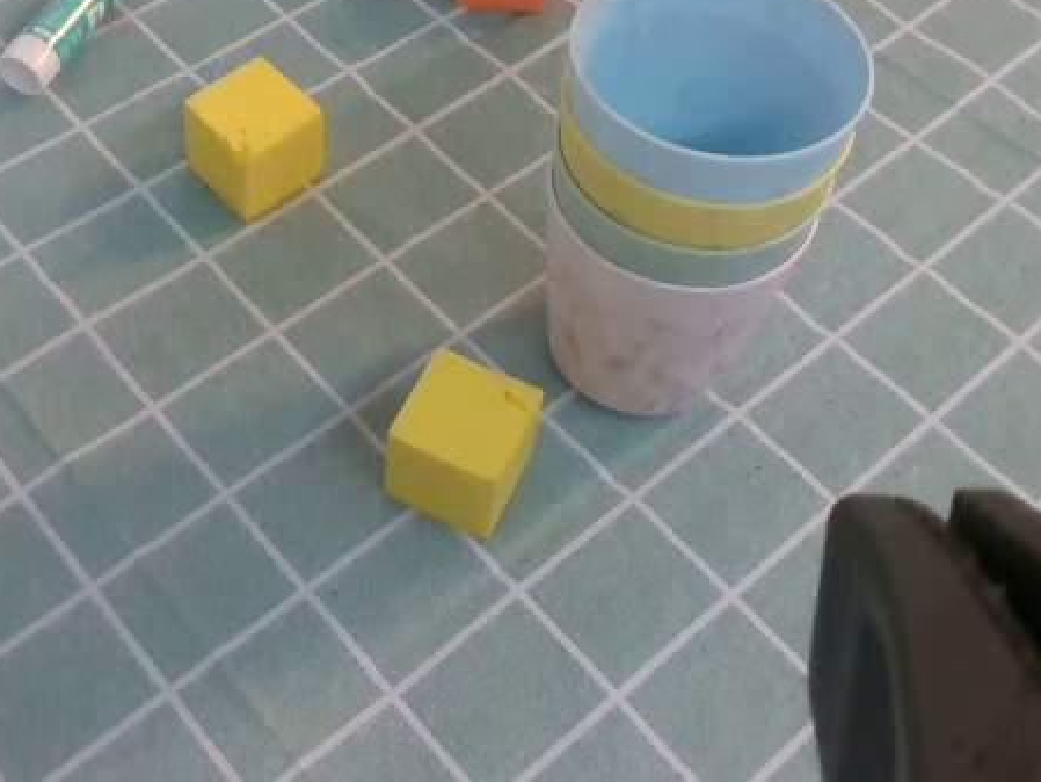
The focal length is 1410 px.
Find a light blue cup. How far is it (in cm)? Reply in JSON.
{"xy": [722, 80], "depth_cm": 39.2}
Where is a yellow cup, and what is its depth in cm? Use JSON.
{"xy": [650, 212], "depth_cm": 35.9}
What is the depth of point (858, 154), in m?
0.528
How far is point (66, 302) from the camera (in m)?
0.474
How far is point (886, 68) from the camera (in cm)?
55.9
